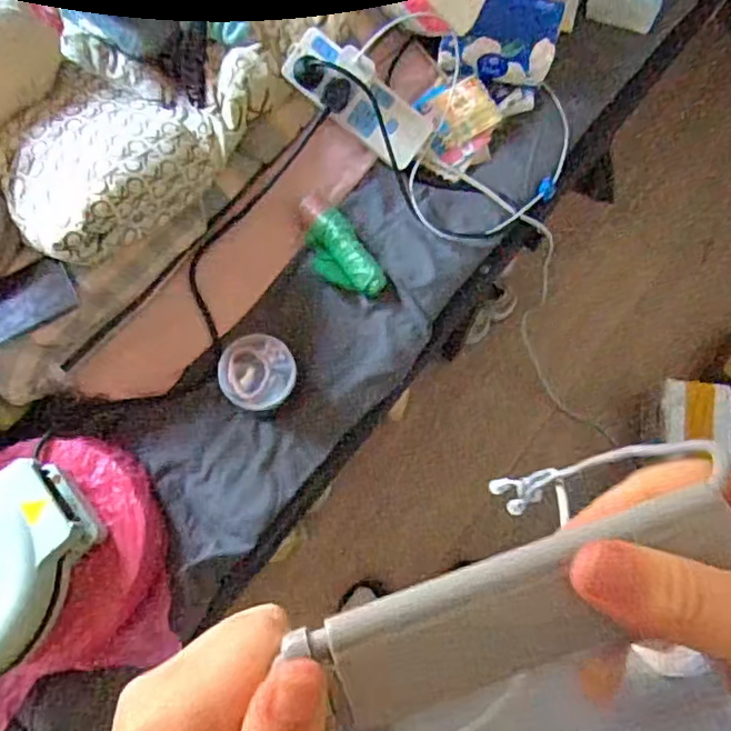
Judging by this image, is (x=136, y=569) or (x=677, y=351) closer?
(x=136, y=569)

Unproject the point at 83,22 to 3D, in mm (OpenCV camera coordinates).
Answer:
(-334, -407, 781)

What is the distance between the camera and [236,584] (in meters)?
0.730

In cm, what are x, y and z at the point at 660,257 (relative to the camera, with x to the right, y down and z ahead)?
(55.7, -20.5, 124.4)

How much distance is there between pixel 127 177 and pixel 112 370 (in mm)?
226

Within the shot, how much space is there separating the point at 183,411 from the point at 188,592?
200 mm

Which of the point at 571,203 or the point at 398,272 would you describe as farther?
the point at 571,203

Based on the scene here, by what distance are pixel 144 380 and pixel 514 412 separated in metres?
0.682

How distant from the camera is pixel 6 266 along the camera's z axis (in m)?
0.700

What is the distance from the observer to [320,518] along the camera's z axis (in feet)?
3.727

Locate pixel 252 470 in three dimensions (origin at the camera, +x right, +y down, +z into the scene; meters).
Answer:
(-0.129, 0.120, 0.754)

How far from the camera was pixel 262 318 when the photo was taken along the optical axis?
79.9 centimetres

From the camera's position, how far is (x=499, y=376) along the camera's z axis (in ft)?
3.902

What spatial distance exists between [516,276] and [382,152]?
0.441 meters

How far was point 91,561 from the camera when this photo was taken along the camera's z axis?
668 millimetres

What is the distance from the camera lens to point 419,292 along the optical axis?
0.788 m

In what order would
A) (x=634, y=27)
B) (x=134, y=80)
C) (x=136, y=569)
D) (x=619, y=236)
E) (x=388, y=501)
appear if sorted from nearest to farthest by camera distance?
(x=136, y=569)
(x=134, y=80)
(x=634, y=27)
(x=388, y=501)
(x=619, y=236)

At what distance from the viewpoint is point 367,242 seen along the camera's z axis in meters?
0.818

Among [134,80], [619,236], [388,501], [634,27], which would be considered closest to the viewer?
[134,80]

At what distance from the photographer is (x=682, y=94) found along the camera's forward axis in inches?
52.52

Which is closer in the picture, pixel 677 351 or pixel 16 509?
pixel 16 509

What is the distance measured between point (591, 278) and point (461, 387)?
1.163 feet

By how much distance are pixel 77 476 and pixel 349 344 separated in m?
0.328
